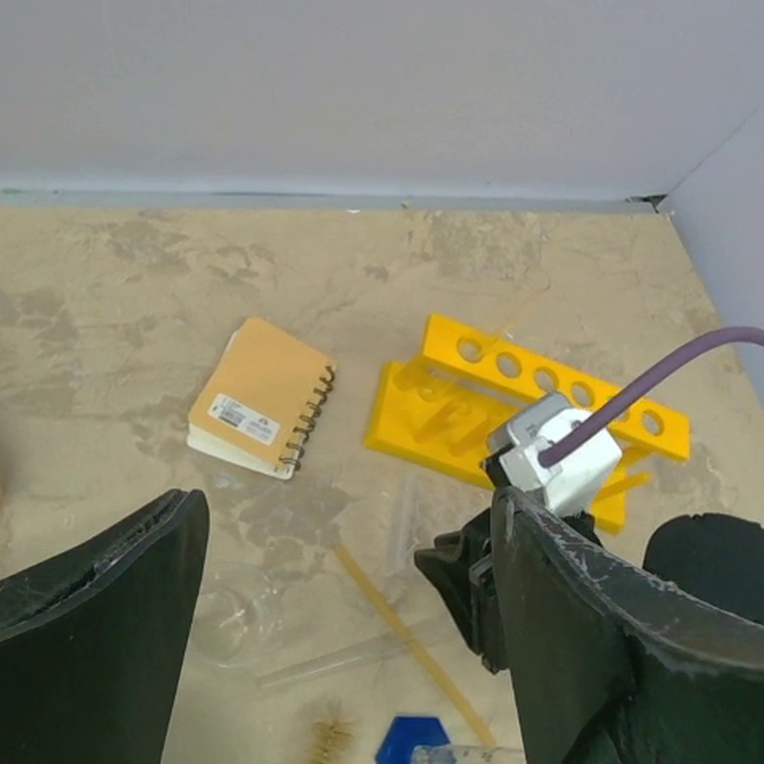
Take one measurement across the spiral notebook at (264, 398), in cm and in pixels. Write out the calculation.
Actual span ≈ 8.3 cm
Opposite edges: (211, 377), (315, 420)
Span in pixels = √((315 − 211)² + (420 − 377)²) = 113 px
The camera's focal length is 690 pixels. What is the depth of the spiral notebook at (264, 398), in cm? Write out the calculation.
Depth = focal length × actual span / span in pixels = 690 × 8.3 / 113 = 50.7 cm
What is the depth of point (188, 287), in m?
0.54
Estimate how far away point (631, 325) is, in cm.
70.4
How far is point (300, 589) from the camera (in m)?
0.47
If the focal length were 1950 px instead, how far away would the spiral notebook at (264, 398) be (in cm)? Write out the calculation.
Depth = focal length × actual span / span in pixels = 1950 × 8.3 / 113 = 143.2 cm
